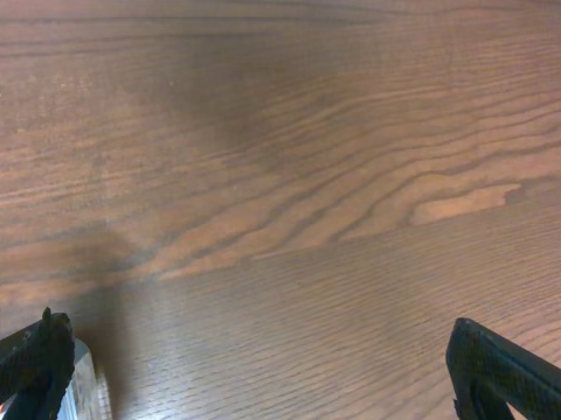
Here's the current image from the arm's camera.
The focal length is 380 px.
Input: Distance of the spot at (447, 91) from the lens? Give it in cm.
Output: 36.8
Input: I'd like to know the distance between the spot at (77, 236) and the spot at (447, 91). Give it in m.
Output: 0.351
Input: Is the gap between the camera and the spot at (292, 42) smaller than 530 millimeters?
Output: yes
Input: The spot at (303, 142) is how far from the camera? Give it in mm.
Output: 329
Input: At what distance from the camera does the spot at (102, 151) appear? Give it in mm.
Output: 290
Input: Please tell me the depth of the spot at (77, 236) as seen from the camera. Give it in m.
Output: 0.279
